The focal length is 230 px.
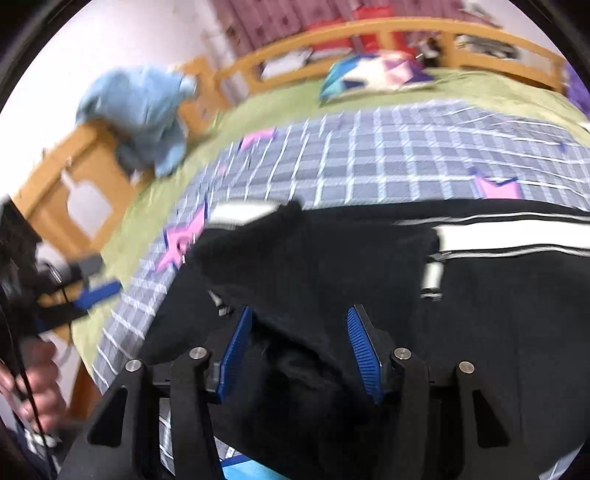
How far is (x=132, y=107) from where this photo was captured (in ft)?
1.458

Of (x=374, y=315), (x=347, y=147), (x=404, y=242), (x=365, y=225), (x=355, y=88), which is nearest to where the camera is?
(x=374, y=315)

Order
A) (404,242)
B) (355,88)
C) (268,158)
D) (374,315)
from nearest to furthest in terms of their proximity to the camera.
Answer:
(374,315)
(404,242)
(268,158)
(355,88)

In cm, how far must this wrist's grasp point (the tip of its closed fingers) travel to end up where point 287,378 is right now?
6.4

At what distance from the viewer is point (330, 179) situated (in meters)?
0.305

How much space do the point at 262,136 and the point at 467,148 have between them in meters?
0.467

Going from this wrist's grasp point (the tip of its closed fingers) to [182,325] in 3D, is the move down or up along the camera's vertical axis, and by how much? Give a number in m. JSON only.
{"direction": "down", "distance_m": 0.043}

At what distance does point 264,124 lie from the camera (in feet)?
2.051

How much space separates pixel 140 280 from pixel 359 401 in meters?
0.389

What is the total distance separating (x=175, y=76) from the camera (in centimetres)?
51.6

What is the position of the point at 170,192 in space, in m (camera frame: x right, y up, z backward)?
(-0.363, 0.167, -0.553)

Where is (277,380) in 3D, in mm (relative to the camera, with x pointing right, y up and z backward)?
(-17, -98, -154)

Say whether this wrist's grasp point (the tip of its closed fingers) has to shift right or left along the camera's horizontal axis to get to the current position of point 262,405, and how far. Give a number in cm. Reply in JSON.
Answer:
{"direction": "left", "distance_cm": 2.9}

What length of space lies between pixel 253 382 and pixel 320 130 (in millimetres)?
458

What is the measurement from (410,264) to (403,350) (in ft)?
0.380

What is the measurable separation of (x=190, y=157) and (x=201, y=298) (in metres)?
0.667

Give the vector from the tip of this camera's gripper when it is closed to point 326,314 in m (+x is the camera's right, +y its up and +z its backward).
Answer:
(0.021, -0.013, -0.047)

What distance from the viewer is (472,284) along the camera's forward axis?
0.482ft

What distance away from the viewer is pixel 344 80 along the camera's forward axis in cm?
51.6

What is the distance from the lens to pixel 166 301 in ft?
0.811

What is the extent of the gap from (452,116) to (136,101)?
2.752 feet

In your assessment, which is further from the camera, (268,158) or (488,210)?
(268,158)

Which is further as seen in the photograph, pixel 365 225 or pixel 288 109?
pixel 288 109

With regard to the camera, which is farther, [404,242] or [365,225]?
[365,225]

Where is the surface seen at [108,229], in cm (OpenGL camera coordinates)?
(-63.2, 7.4, -55.5)

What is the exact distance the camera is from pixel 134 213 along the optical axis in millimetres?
582

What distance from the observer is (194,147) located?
780 millimetres
